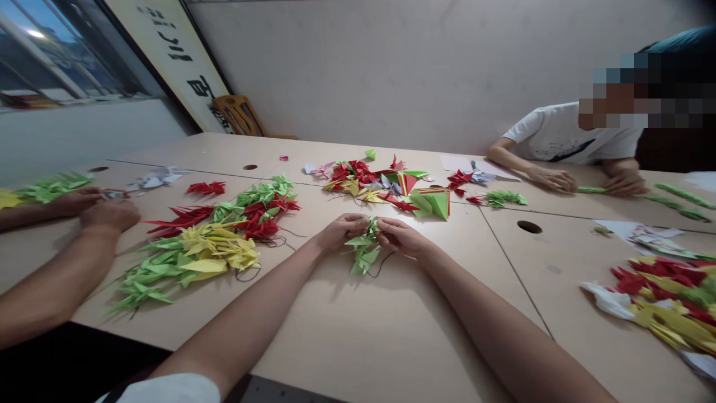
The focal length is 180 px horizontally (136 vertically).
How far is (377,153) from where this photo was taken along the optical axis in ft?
2.742

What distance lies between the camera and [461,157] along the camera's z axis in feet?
2.879

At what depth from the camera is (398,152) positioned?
0.846m

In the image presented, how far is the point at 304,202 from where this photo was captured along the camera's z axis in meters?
0.522

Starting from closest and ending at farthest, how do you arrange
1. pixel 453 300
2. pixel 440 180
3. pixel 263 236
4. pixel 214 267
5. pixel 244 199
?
pixel 453 300
pixel 214 267
pixel 263 236
pixel 244 199
pixel 440 180

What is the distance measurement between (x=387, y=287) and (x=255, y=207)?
0.384 meters

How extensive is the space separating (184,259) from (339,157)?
67.3cm

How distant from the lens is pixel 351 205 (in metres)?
0.521

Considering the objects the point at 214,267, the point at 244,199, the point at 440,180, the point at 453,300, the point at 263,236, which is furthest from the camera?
the point at 440,180

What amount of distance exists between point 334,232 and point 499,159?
0.913m

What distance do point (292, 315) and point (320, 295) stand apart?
2.09 inches

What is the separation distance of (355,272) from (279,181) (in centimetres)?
41.4

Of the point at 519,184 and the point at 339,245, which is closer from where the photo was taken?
the point at 339,245

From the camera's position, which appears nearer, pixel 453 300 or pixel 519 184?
pixel 453 300

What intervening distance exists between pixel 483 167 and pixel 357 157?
56.6cm

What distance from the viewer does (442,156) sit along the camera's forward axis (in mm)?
868

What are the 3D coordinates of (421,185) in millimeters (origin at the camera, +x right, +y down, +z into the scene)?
(247, -78, 627)

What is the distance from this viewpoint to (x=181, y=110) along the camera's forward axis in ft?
4.776

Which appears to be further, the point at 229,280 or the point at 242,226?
the point at 242,226

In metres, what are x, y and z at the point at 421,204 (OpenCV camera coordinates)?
(0.197, 0.009, 0.502)

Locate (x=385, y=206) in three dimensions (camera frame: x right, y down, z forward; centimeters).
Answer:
(9.8, 1.8, 52.0)

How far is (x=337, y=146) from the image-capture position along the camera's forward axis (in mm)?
927

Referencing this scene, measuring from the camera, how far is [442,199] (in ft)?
1.581
